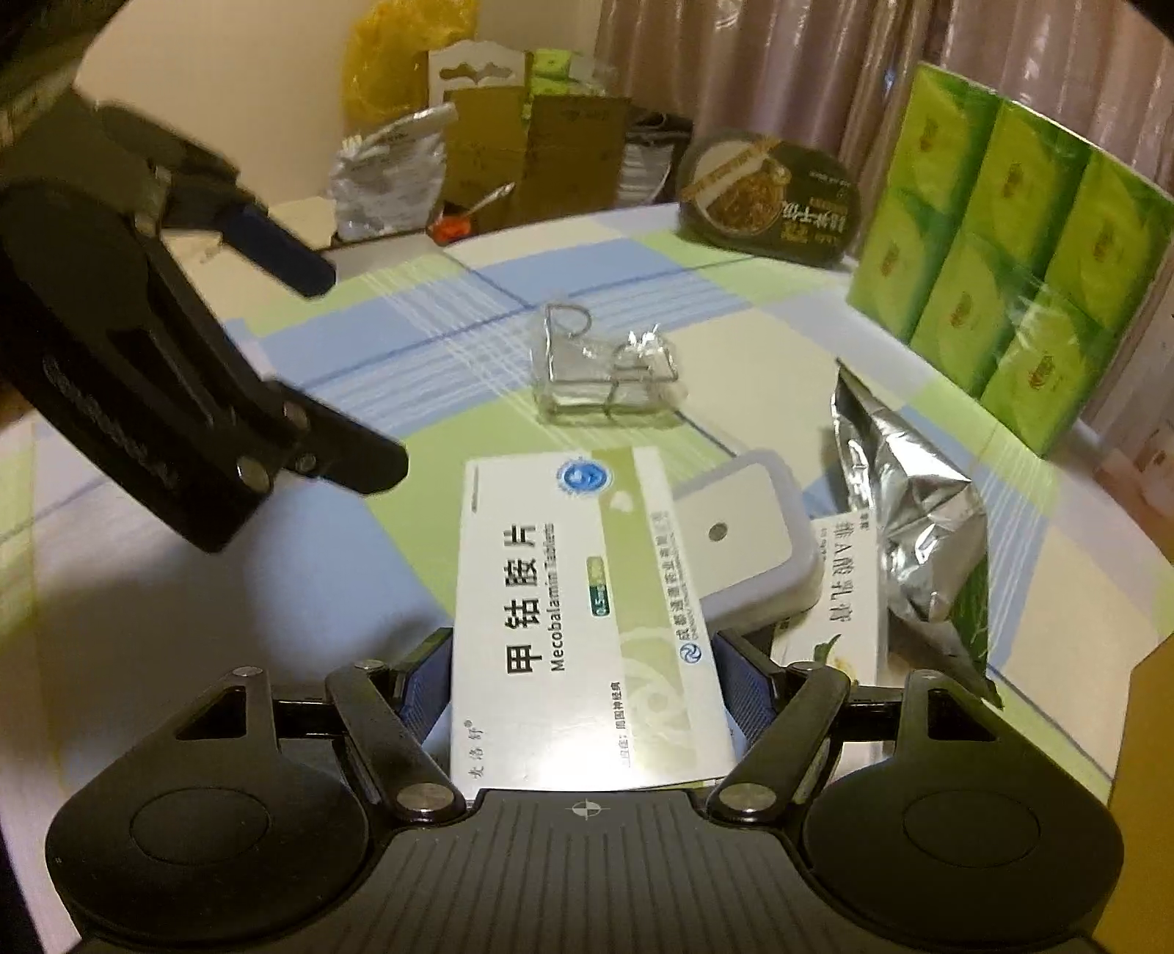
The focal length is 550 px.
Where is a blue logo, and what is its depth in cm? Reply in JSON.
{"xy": [580, 478], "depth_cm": 16.2}
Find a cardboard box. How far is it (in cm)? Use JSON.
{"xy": [564, 160], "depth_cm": 101.2}
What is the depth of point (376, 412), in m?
0.26
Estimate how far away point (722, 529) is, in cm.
18.3
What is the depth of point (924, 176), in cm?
33.0
